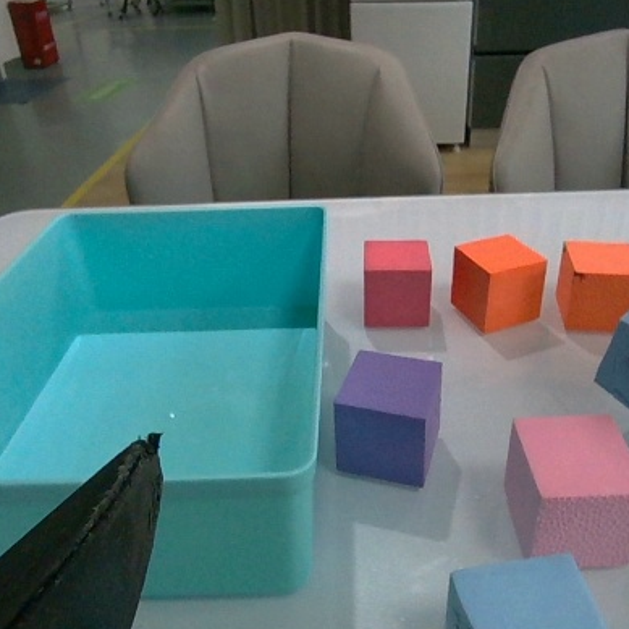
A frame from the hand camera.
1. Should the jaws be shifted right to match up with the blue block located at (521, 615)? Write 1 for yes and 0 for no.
1
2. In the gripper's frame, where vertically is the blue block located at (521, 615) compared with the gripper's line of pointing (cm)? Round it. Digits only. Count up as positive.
-19
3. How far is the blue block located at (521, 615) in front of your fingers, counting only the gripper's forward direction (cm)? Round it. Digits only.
9
